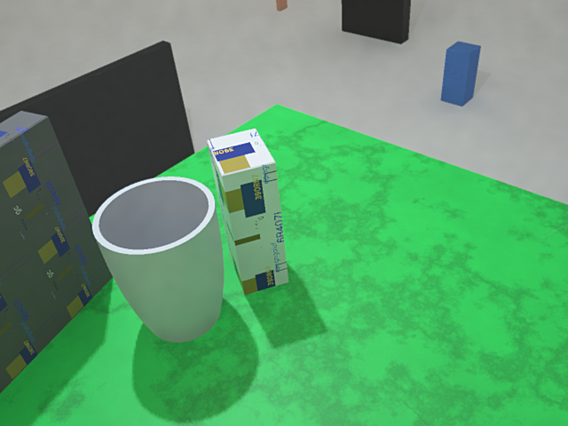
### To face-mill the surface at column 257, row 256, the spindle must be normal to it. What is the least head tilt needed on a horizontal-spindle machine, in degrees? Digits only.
0

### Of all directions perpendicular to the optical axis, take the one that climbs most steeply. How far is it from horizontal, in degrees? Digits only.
51

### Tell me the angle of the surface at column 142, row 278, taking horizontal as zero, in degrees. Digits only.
88

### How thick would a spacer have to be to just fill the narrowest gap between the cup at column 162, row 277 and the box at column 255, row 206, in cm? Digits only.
0.8

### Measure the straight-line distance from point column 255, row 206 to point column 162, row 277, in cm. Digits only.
8.0

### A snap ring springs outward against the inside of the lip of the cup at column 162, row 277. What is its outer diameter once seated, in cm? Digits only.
7.0

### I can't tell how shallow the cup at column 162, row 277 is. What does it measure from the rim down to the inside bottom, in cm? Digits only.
9.7

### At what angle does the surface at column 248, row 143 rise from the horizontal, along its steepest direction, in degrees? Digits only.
0

